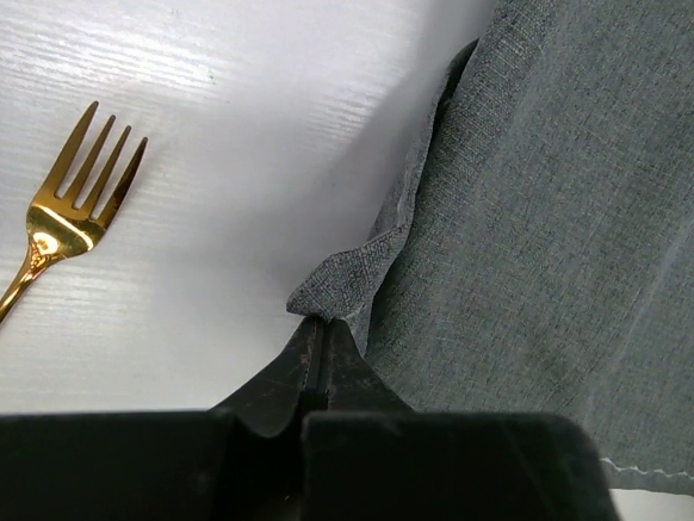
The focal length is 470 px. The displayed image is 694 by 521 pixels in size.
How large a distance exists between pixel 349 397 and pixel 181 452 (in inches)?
2.06

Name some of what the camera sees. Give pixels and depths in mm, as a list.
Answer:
- dark grey woven cloth napkin (556,222): 219 mm

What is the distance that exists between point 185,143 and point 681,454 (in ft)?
1.112

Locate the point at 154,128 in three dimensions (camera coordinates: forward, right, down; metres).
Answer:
(0.175, -0.072, -0.050)

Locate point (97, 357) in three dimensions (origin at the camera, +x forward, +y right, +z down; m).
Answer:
(0.191, -0.104, 0.040)

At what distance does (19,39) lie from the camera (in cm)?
15.7

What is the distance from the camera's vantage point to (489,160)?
20.2 centimetres

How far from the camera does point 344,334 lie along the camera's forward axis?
122mm

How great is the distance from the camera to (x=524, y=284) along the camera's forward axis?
0.730ft

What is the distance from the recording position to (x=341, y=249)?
20.6cm

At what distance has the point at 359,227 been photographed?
8.07 inches

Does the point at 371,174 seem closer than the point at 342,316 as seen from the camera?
No

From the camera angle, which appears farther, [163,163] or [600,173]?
[600,173]

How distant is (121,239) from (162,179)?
0.095 feet

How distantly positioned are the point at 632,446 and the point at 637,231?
0.138m

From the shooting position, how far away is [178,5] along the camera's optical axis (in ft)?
0.545

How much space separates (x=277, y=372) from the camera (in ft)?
0.313

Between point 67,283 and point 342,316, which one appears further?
point 67,283
